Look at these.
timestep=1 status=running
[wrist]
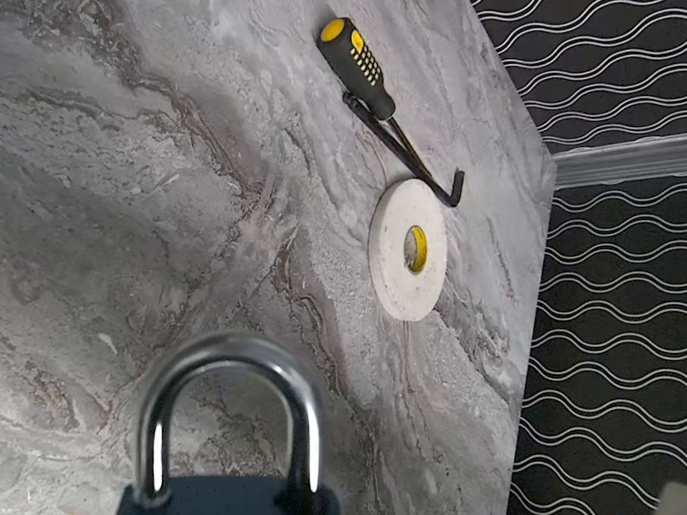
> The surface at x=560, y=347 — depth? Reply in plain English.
30.9 in.
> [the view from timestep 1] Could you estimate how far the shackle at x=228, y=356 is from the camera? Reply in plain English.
Its depth is about 3.1 in.
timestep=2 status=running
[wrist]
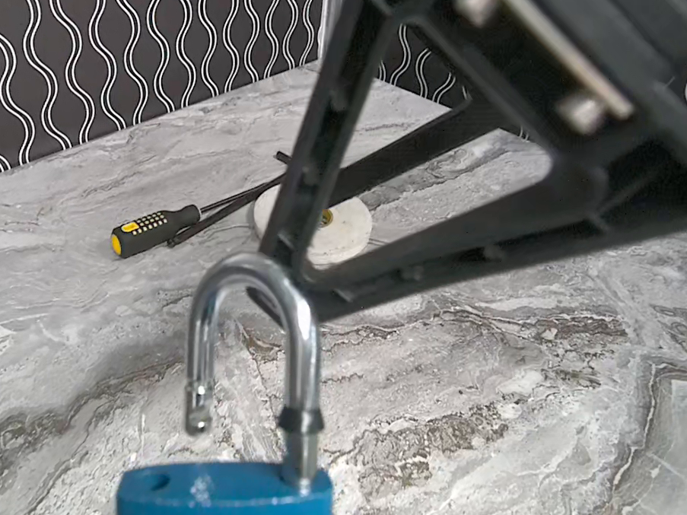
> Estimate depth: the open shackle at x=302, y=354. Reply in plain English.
Somewhere near 3.8 in.
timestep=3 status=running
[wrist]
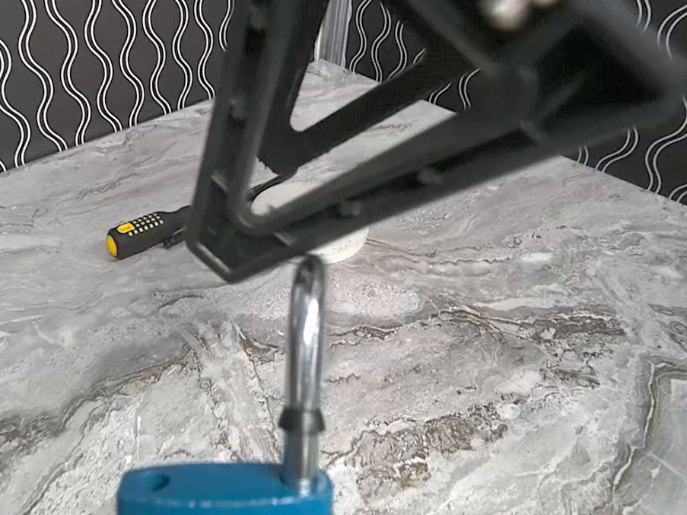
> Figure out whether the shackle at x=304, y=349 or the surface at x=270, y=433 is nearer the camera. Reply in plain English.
The shackle at x=304, y=349 is closest.
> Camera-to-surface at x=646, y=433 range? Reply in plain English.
Depth: 15.7 in.
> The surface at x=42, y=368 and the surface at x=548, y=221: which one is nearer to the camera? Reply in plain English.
The surface at x=42, y=368 is closer.
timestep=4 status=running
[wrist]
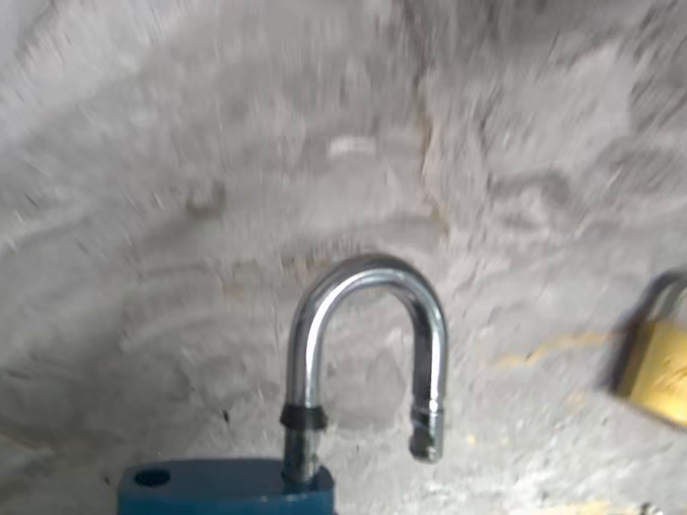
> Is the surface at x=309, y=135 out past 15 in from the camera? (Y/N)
N.
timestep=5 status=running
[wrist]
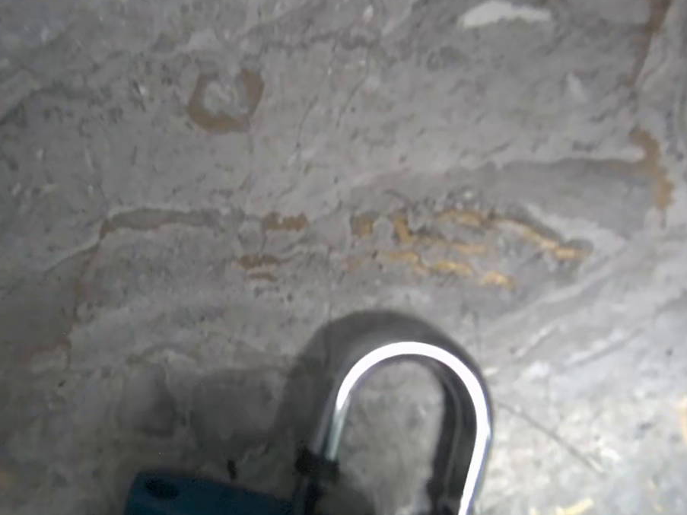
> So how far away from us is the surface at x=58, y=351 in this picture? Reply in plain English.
Somewhere near 3.6 in.
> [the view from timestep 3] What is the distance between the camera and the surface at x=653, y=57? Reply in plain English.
Maybe 2.9 in.
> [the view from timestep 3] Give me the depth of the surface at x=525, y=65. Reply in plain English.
Roughly 3.0 in.
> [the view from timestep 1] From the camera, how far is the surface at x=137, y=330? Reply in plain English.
I'd estimate 10.3 in.
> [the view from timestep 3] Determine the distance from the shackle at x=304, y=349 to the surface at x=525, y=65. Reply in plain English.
That's roughly 2.1 in.
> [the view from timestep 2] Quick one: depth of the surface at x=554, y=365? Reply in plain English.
The surface at x=554, y=365 sits about 17.2 in away.
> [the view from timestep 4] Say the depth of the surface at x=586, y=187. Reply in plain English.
7.3 in.
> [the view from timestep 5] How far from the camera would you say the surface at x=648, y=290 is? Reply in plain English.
4.1 in, roughly.
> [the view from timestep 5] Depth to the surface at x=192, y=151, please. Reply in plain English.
It's 3.7 in away.
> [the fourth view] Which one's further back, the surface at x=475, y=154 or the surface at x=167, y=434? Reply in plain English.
The surface at x=475, y=154 is further.
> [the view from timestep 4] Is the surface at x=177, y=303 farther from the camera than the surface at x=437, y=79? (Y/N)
N.
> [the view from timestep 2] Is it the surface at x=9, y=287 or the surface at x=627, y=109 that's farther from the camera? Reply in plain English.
The surface at x=9, y=287, by depth.
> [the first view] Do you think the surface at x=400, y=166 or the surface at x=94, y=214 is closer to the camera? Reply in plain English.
Pretty sure it's the surface at x=94, y=214.
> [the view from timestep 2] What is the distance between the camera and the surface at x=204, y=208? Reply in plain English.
20.7 in.
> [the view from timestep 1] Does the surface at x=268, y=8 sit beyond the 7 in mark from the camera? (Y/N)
Y.
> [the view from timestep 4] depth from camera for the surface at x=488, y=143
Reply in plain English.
Roughly 7.2 in.
